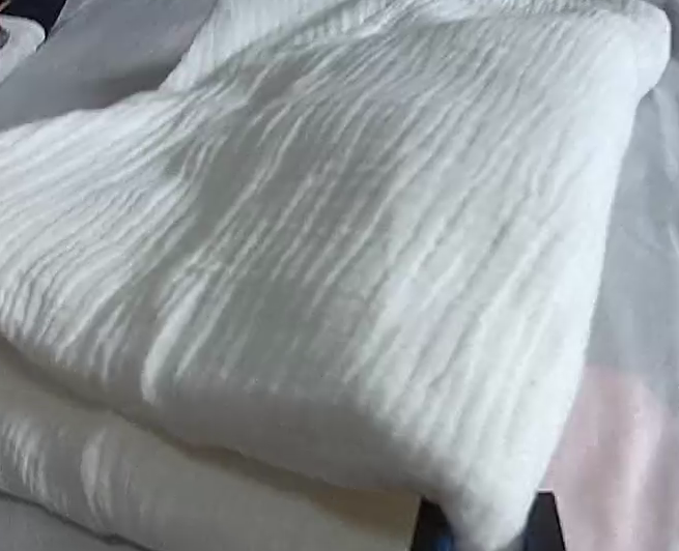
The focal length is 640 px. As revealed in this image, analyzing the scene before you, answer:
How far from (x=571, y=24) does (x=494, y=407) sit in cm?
19.1

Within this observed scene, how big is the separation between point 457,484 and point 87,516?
0.378ft

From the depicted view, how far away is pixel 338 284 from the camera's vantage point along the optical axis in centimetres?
14.3

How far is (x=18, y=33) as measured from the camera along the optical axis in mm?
532

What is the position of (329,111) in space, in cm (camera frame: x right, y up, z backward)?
(-0.5, 5.3, -20.2)

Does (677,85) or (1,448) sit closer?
(1,448)

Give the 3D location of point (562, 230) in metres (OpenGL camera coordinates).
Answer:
(0.055, 0.012, -0.150)

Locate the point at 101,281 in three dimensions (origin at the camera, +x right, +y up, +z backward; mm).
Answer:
(-68, 0, -170)

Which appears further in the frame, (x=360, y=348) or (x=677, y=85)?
(x=677, y=85)

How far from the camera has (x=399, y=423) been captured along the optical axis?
115 millimetres

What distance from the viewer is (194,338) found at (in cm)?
14.6

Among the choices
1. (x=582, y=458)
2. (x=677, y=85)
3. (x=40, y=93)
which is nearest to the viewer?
(x=582, y=458)

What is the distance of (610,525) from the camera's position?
143 mm

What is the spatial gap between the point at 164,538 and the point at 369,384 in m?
0.075

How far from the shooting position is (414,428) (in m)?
0.113

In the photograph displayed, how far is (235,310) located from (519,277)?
2.60 inches

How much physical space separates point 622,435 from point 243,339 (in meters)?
0.107

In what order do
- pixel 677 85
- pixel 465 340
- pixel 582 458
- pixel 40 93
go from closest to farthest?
pixel 465 340 → pixel 582 458 → pixel 677 85 → pixel 40 93

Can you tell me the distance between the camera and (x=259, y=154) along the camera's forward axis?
19.8cm

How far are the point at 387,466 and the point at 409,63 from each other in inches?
6.05

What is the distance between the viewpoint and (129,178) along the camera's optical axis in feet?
0.697

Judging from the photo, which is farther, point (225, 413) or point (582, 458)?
point (582, 458)

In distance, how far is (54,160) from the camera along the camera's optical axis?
0.221 metres
